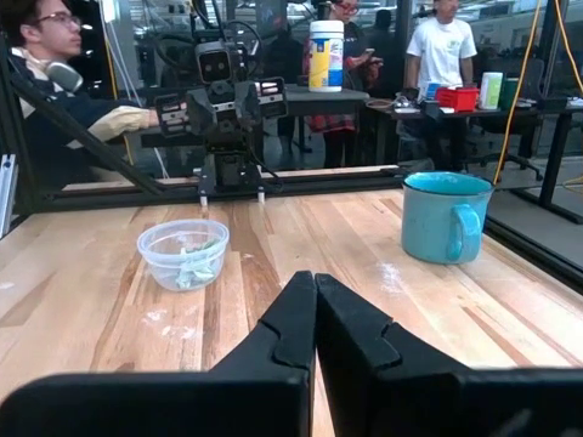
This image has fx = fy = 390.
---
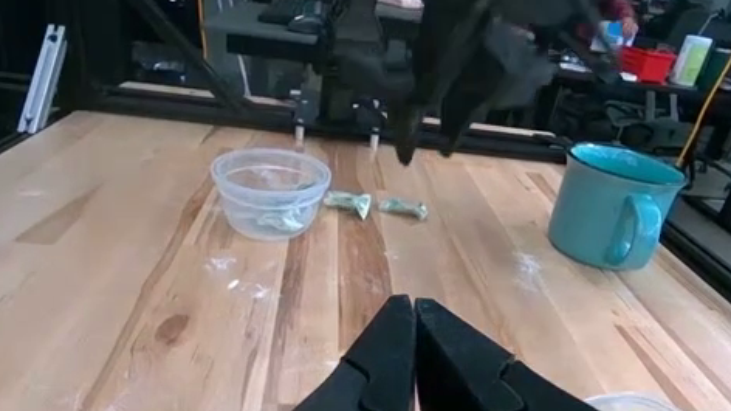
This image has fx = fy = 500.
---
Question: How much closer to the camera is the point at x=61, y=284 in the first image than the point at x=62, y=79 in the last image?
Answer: 22 cm

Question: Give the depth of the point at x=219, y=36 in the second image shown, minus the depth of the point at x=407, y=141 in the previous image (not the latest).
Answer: -172 cm

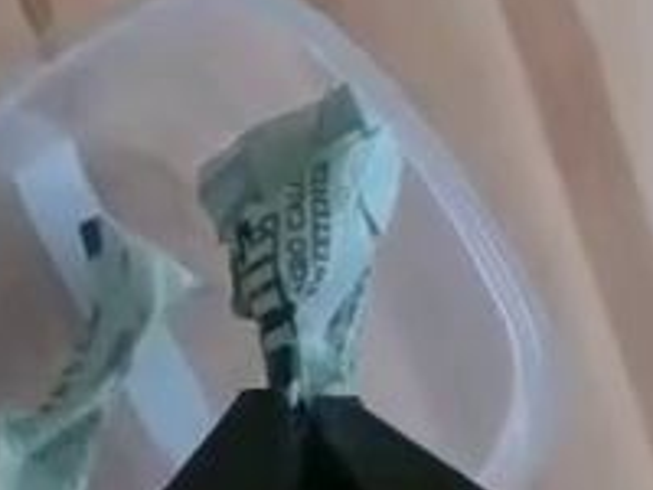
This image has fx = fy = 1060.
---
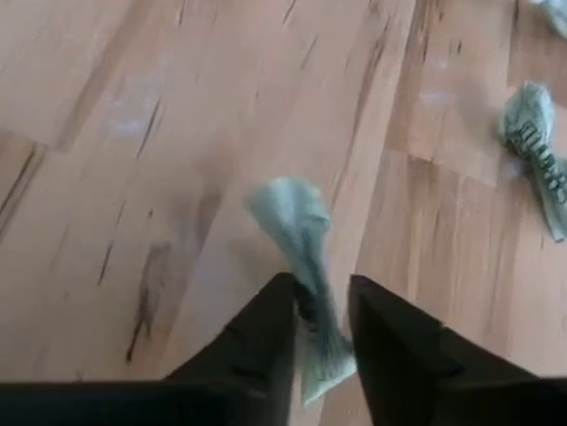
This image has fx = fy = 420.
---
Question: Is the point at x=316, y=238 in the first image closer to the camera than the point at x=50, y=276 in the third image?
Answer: No

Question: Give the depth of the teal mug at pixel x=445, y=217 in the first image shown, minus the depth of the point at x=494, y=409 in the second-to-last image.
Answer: 26 cm

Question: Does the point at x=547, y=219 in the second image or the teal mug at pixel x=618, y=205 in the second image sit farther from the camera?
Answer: The point at x=547, y=219 in the second image

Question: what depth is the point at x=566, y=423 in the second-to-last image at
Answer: About 22 cm

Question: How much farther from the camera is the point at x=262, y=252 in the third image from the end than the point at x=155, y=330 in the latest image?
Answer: 32 cm

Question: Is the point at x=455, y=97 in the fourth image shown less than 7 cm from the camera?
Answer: No

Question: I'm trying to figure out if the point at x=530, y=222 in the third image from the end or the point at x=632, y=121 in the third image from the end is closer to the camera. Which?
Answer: The point at x=530, y=222 in the third image from the end

